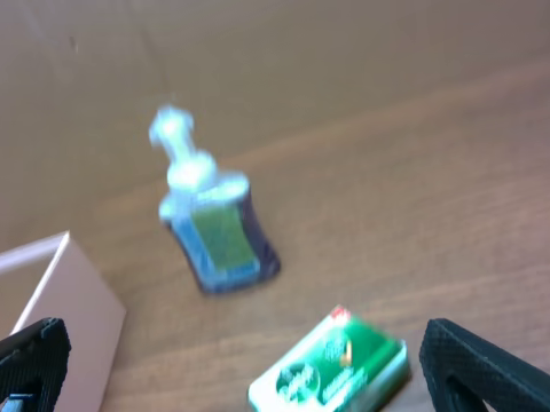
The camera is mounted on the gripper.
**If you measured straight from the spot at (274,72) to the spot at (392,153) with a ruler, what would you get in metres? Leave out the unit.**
0.212

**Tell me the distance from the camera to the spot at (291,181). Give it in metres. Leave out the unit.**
0.486

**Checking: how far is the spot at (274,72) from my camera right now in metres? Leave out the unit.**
0.550

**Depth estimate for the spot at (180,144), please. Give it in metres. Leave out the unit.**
0.282

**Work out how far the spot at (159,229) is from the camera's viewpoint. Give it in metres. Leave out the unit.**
0.483

